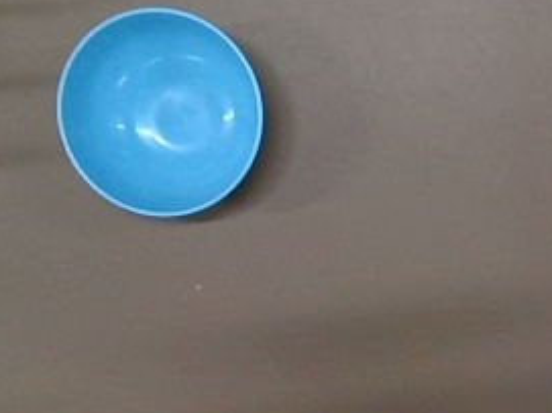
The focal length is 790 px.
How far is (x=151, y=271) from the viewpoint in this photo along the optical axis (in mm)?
603

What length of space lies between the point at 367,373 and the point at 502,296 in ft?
0.379

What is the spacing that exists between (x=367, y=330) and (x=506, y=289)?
106 mm

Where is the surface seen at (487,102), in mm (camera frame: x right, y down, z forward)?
(150, -74, 548)

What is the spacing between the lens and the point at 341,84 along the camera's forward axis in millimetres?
566

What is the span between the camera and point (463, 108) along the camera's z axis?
0.552 meters

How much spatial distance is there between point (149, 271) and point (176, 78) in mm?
141

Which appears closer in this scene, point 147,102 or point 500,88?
point 500,88

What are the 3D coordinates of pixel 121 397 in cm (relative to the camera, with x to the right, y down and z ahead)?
(-11.4, 14.5, 61.6)

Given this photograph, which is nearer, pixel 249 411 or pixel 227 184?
pixel 227 184

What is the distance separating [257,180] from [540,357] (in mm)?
245

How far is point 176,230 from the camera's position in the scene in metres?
0.597

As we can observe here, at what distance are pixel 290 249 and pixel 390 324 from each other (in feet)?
0.300

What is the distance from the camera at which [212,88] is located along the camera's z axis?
1.881ft

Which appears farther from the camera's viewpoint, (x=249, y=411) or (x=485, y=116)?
(x=249, y=411)

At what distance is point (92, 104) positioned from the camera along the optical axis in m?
0.573

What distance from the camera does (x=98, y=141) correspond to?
576 millimetres

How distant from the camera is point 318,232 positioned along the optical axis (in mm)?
578

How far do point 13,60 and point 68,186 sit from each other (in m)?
0.096

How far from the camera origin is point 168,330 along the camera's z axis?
1.984 feet

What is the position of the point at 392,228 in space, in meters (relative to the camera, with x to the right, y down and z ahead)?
(0.085, 0.016, 0.568)
